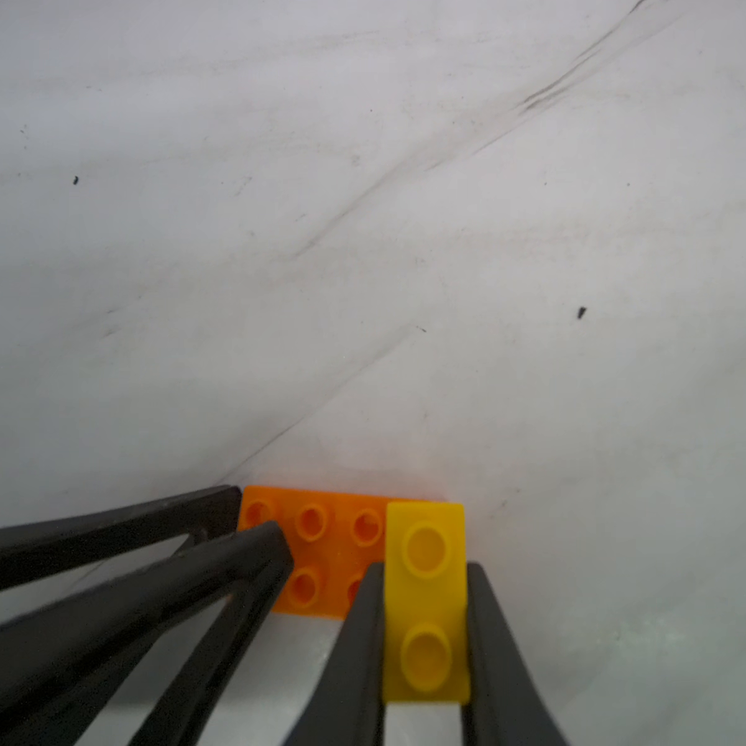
In terms of distance to the camera, which is greater: the small yellow lego brick at x=426, y=666 or the orange brick at x=335, y=524? Answer: orange brick
I need the width of the small yellow lego brick at x=426, y=666. Answer in m. Digits only. Answer: 0.016
How far are the small yellow lego brick at x=426, y=666 and the orange brick at x=335, y=524 from each other? Answer in m. Digits only. Answer: 0.048
